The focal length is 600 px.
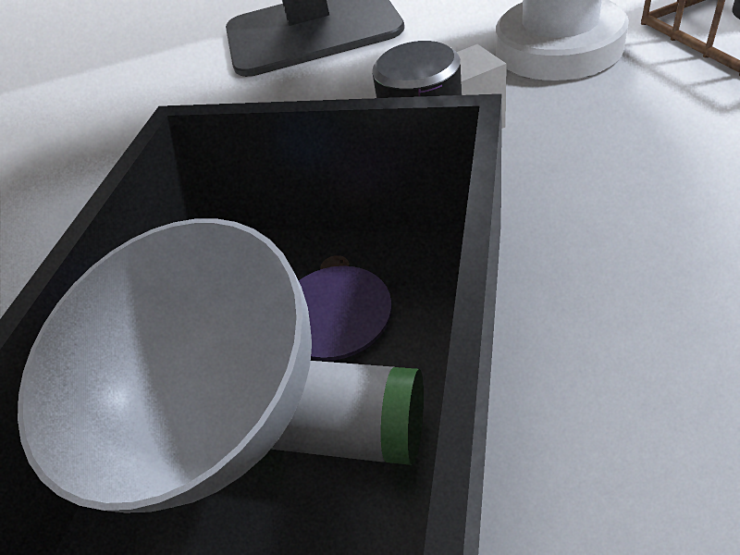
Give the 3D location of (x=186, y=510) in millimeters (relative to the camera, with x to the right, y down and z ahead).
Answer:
(-111, 141, 360)

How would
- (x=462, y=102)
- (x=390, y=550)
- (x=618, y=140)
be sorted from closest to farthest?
(x=390, y=550) → (x=462, y=102) → (x=618, y=140)

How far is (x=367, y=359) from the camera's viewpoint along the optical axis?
1.357ft

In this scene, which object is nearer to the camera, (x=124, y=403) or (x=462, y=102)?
(x=124, y=403)

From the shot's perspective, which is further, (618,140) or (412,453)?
(618,140)

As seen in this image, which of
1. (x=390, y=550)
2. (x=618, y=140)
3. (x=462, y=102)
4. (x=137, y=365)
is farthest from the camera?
(x=618, y=140)

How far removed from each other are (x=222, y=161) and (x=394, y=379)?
0.242 meters

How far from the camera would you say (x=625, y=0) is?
70.6cm

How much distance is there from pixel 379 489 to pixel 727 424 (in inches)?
8.13

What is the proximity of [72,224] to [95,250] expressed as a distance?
21 millimetres

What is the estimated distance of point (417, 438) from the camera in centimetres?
35.6

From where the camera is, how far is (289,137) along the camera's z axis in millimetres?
442

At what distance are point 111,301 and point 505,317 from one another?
0.259 m

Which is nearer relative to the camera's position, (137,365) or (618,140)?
(137,365)

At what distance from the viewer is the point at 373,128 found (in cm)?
42.2

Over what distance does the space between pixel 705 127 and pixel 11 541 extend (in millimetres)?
601

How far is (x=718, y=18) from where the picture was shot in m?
0.571

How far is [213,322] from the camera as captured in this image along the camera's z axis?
1.204 ft

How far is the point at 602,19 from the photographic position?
614 mm

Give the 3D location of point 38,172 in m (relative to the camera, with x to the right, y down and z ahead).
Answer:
(-0.363, -0.115, 0.652)

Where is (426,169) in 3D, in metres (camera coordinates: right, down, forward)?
(0.042, -0.080, 0.441)

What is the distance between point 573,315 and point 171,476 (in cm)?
27.8

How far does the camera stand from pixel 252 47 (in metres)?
0.754
